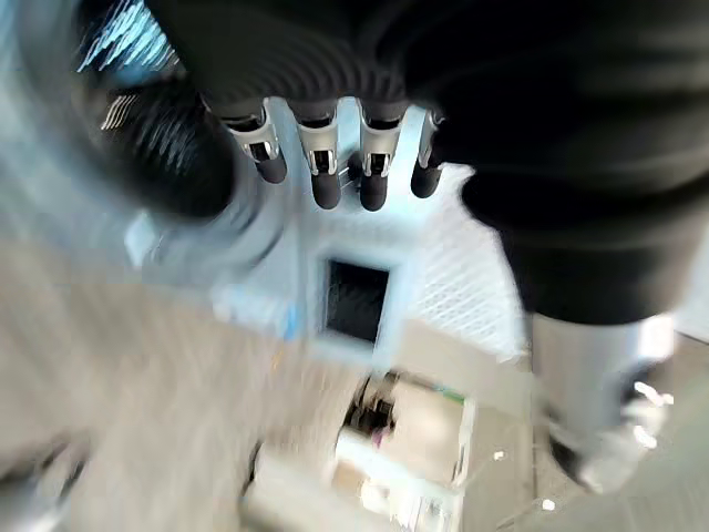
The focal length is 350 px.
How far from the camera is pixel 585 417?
217mm

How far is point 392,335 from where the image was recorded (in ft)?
1.59

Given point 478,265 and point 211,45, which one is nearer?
point 211,45

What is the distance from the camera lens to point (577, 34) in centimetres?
9.4

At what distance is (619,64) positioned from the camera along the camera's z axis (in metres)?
0.09

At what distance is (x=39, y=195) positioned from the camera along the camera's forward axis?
50.6cm

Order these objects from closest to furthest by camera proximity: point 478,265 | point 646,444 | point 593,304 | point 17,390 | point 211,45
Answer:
point 211,45, point 593,304, point 646,444, point 478,265, point 17,390

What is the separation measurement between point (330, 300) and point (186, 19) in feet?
1.20

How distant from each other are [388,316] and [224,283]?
0.825 feet

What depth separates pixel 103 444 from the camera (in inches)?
41.08

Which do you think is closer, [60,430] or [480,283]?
[480,283]

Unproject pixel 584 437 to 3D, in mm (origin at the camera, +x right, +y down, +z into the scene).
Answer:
(144, 99, 227)

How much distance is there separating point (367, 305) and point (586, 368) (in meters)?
0.29

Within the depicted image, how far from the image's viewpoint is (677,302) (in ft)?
0.53

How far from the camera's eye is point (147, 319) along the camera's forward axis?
1.05 metres

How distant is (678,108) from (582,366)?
14.2 cm

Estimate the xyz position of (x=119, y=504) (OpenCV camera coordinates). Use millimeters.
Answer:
(-845, 758, 1189)

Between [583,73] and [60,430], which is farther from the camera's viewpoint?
[60,430]

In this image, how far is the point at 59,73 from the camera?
416mm

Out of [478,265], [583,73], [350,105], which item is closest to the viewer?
[583,73]

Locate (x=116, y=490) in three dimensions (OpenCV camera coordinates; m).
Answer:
(-0.831, 0.691, 1.161)

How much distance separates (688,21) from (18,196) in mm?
746

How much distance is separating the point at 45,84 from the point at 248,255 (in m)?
0.32
